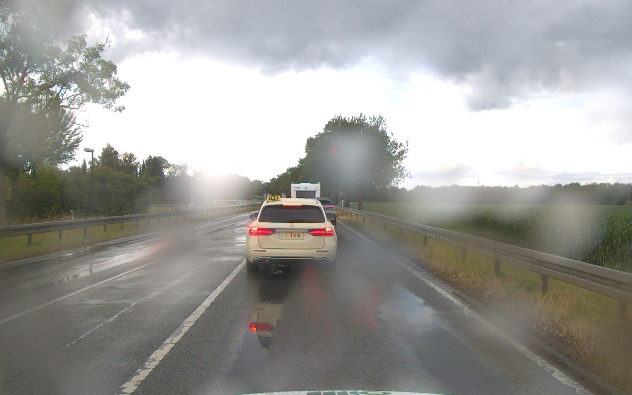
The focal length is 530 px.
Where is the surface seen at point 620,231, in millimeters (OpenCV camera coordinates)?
(10524, 1258, 18661)

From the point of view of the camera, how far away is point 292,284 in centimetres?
1040

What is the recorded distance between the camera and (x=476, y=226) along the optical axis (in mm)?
34736

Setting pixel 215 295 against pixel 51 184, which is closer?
pixel 215 295

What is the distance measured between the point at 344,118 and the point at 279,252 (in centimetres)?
5678

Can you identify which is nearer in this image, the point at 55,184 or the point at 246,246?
the point at 246,246

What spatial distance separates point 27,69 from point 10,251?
11.3m

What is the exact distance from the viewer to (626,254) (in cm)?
1815

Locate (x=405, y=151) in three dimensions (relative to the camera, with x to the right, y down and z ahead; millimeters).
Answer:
(9805, -4731, 61655)

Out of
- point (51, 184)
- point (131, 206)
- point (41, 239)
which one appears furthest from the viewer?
point (131, 206)

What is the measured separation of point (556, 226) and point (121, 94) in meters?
22.0

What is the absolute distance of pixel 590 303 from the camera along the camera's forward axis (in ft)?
22.6

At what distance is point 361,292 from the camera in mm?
8553

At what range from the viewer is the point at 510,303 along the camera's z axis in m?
7.41

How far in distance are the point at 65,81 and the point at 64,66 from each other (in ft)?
2.59

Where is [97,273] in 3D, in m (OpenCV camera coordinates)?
(-4.57, 1.54, 10.84)

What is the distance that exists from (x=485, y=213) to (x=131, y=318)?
2906 centimetres

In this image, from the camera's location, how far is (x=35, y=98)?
2254 cm

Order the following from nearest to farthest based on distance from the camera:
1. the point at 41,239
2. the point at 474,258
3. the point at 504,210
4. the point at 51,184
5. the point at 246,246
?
1. the point at 246,246
2. the point at 474,258
3. the point at 41,239
4. the point at 504,210
5. the point at 51,184

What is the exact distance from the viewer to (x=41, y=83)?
80.9 feet

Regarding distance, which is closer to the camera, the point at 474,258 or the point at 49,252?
the point at 474,258

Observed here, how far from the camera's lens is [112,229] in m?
24.7

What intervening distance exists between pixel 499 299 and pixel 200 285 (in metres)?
4.90
